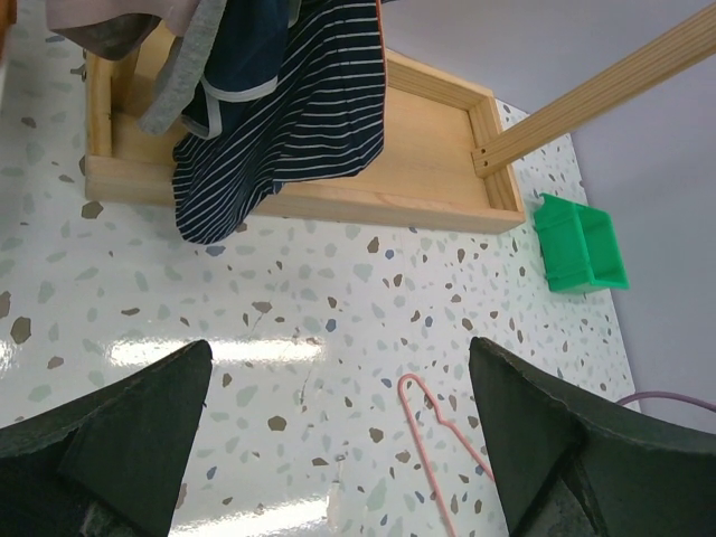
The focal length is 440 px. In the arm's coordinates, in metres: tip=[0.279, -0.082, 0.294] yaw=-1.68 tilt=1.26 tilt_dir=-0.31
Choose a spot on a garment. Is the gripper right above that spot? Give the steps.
Garment: at (317, 129)
Going straight down, the gripper lands at: (172, 399)
Offset right in the image ≈ 0.016 m
Offset up in the image ≈ 0.139 m
Image right, in the arm's axes = (cos(yaw), sin(yaw)) = (cos(-1.68), sin(-1.68)) = (-0.109, -0.994)
Image up, in the arm's axes = (-sin(yaw), cos(yaw)) = (0.994, -0.109)
Move = offset right × image right + offset up × image up = 0.016 × (-0.109, -0.994) + 0.139 × (0.994, -0.109) = (0.136, -0.031) m
Target = tip + move = (0.279, -0.082) + (0.136, -0.031) = (0.415, -0.113) m
Distance to move = √(0.136² + (-0.031)²) = 0.139 m
Lined up (within 0.02 m)? 0.139 ≥ 0.02, so no
